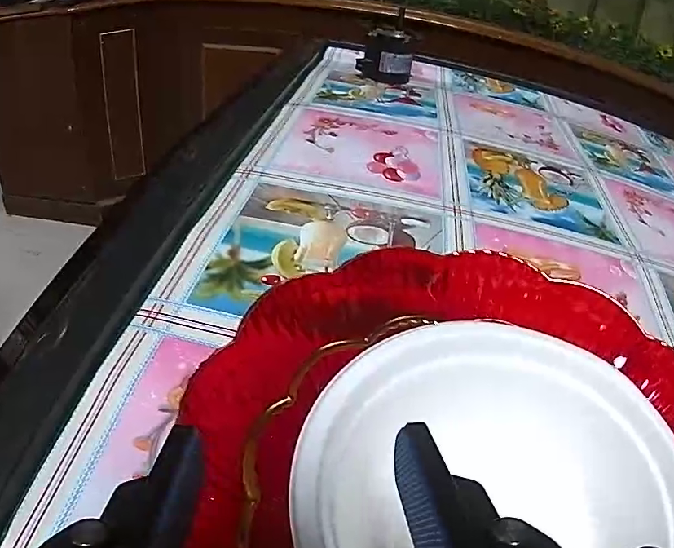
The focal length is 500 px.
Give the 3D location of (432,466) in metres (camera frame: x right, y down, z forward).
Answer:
(0.021, 0.040, 0.100)

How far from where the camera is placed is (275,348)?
167mm

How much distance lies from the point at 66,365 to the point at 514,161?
0.386 m

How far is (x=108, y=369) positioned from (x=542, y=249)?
0.267m

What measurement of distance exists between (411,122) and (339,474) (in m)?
0.393

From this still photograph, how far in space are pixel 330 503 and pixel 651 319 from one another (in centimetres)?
25.9

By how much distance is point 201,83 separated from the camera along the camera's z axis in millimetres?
1358

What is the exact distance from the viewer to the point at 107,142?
138.4 cm

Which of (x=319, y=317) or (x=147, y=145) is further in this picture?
(x=147, y=145)

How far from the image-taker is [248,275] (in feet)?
0.838

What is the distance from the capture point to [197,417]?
0.448 ft

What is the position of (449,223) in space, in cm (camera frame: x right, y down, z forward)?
(7.3, -3.3, 32.1)

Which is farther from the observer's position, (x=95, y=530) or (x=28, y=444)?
(x=28, y=444)

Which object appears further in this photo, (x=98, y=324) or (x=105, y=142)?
(x=105, y=142)

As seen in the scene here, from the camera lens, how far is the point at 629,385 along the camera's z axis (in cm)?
15.4

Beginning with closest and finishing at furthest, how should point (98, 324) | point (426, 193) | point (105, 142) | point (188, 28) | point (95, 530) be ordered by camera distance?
point (95, 530) < point (98, 324) < point (426, 193) < point (188, 28) < point (105, 142)

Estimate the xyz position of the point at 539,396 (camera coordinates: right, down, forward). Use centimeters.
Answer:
(7.1, 4.1, 16.0)

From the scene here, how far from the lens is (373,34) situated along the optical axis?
53.6 cm

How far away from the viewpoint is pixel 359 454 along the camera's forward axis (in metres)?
0.133

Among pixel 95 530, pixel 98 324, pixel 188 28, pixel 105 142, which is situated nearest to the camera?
pixel 95 530

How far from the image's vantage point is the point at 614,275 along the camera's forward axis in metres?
0.303

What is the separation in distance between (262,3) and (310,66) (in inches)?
31.44

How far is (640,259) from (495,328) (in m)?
0.234
